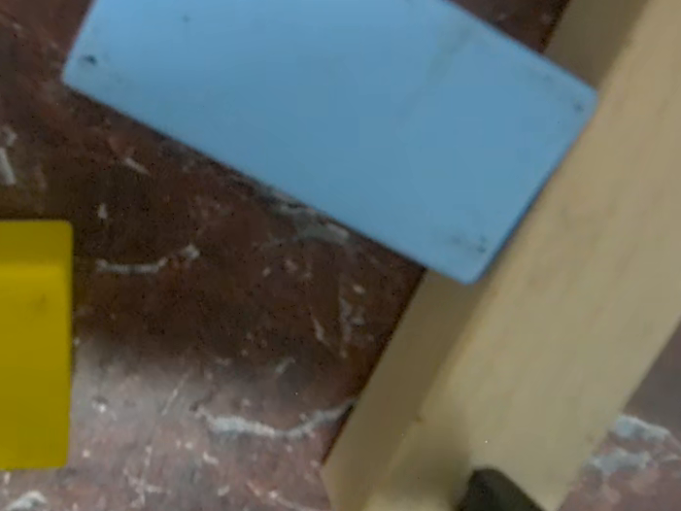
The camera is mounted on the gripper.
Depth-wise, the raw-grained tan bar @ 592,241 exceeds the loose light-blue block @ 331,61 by 2.4 cm.
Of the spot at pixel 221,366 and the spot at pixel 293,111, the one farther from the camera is the spot at pixel 221,366.
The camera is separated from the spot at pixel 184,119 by 7.6 cm.
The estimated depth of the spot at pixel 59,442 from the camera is 8.8 cm.
